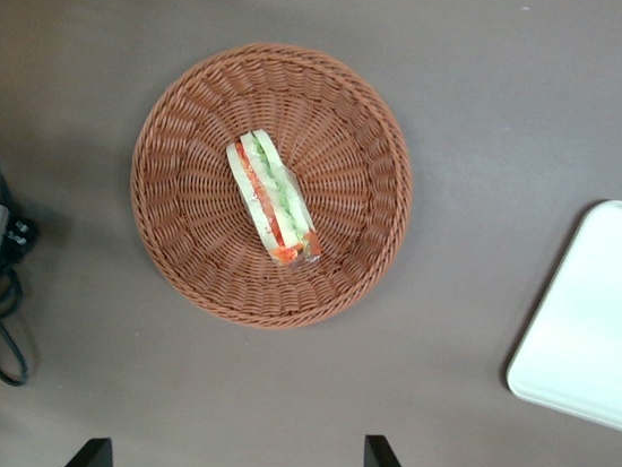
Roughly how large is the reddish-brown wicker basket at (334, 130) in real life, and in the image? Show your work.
Real span: about 29.2 cm
Opposite edges: (271, 44), (271, 327)
Span in the image = 327 - 44 = 283 px
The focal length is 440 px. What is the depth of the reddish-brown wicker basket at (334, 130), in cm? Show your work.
Distance = focal length * real span / span in the image = 440 * 29.2 / 283 = 45.4 cm
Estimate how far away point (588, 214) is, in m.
0.507
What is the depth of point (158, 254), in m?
0.478
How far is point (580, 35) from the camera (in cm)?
46.1
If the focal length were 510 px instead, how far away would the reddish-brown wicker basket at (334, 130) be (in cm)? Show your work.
Distance = focal length * real span / span in the image = 510 * 29.2 / 283 = 52.6 cm
